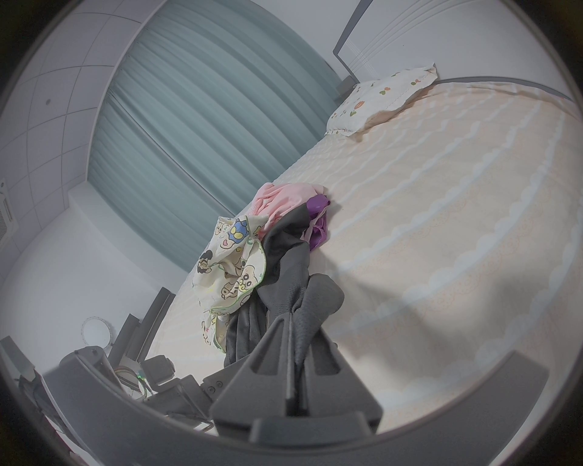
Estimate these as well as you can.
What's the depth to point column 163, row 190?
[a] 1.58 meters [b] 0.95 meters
[a] 1.58 meters
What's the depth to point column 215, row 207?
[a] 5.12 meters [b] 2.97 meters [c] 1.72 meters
[c] 1.72 meters
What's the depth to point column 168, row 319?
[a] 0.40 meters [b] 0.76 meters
[b] 0.76 meters
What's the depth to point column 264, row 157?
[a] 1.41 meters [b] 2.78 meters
[a] 1.41 meters
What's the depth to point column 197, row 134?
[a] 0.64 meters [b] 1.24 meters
[b] 1.24 meters
